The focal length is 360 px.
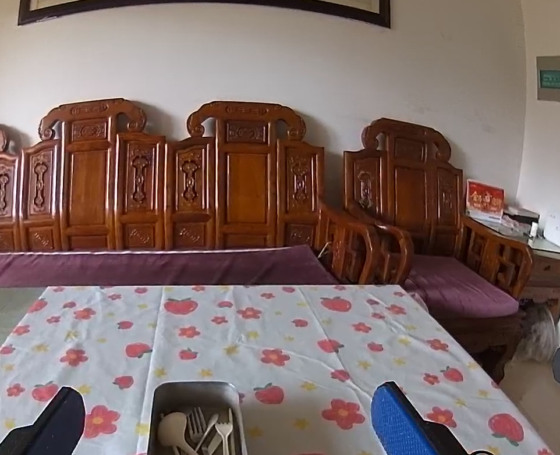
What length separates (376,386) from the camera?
58.2 cm

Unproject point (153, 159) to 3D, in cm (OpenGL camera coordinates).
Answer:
(-53.8, 30.8, -147.5)

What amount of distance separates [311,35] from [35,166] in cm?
142.0

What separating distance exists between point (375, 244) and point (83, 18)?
1594 millimetres

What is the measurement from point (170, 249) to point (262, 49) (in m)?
1.009

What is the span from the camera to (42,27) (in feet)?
4.107

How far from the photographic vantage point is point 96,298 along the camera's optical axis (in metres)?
0.784

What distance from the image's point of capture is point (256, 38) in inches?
58.84

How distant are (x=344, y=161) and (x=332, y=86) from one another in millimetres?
368

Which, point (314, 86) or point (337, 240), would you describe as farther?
point (314, 86)

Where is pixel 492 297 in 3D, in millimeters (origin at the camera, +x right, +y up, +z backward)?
(870, -240, -1251)

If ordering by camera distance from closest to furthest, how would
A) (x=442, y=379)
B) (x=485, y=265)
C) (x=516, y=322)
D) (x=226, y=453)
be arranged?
(x=226, y=453) < (x=442, y=379) < (x=516, y=322) < (x=485, y=265)

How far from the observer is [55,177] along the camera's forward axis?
1.383 metres

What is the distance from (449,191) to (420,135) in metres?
0.329

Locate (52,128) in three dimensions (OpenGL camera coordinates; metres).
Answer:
(-1.012, 0.503, -1.364)

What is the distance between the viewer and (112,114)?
1.411 meters

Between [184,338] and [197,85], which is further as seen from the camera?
[197,85]

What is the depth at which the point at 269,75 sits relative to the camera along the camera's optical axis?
1550 mm

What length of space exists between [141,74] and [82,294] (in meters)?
1.085

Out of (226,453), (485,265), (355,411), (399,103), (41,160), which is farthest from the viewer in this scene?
(399,103)

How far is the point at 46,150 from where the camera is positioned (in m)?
1.371

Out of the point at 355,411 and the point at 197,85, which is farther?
the point at 197,85

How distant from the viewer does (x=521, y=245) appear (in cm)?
130.7
